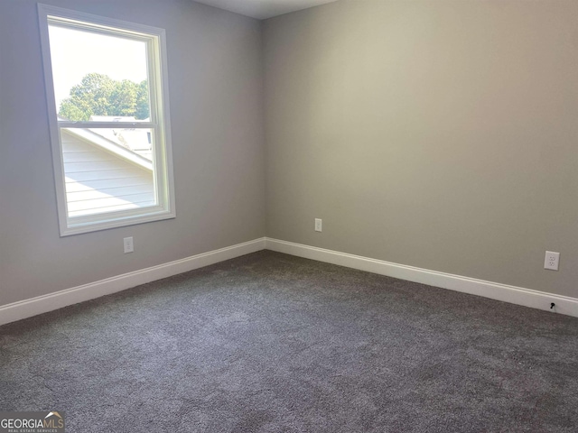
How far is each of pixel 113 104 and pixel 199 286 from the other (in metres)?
1.63

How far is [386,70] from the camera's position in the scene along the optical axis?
3475mm

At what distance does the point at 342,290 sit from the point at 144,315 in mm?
1527

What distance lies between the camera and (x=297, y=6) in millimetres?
3822

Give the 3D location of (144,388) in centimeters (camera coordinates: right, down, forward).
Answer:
(-72, 86, 209)

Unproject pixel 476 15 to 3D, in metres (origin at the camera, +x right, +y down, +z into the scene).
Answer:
(1.33, -1.43, 2.97)

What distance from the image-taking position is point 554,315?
2.88 m

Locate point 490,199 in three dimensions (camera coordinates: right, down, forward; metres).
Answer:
(1.50, -0.12, 3.10)

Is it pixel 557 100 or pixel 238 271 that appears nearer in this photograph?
pixel 557 100

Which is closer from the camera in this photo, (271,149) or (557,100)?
(557,100)

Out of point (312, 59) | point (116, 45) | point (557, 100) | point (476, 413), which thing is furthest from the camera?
point (312, 59)

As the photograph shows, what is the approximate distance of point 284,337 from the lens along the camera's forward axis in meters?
2.61

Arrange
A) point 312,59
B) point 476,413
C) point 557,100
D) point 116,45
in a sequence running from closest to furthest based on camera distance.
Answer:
point 476,413 < point 557,100 < point 116,45 < point 312,59

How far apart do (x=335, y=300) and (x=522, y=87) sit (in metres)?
2.00

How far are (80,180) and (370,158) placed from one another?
2.37 meters

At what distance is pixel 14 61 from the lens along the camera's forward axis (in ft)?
8.88

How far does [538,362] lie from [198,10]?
3702 millimetres

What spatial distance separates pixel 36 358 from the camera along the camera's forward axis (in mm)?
2371

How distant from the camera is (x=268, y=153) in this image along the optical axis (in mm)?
4496

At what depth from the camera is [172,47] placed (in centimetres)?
357

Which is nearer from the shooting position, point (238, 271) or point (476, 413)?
point (476, 413)

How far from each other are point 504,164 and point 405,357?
1.61 meters

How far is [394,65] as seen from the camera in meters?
3.43
